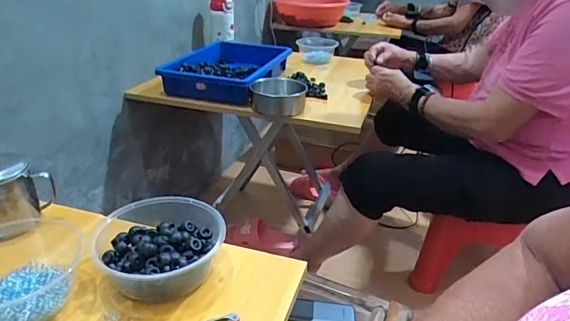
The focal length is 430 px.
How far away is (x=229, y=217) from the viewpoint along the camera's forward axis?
1427 millimetres

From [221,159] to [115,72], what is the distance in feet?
2.424

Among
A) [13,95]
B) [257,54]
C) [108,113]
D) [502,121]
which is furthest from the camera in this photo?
[257,54]

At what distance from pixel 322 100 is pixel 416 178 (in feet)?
0.946

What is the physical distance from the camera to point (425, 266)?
1.190 meters

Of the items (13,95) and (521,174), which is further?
(521,174)

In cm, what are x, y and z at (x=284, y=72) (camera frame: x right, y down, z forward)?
(-0.2, -23.5, 113.9)

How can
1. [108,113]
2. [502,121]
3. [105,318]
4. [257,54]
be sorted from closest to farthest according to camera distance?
[105,318], [502,121], [108,113], [257,54]

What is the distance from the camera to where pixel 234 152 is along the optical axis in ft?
5.717

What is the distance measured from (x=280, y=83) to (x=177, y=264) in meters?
0.605

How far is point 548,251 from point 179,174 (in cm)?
123.1

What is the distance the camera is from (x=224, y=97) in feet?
3.171

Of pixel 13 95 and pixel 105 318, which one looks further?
pixel 13 95

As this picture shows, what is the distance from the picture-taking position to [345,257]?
122.6 cm

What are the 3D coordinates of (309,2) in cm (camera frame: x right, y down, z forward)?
(9.1, -59.1, 159.5)

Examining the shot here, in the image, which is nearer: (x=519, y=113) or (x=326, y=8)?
(x=519, y=113)

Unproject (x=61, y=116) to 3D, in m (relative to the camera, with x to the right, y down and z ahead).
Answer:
(-0.462, -0.090, 0.884)

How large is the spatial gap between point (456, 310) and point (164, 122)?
1072 millimetres

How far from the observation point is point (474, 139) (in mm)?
941

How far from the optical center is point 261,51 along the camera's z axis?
1.253 m

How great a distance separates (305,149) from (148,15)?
0.756 metres

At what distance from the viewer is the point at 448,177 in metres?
0.965

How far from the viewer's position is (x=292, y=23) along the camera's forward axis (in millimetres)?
1709
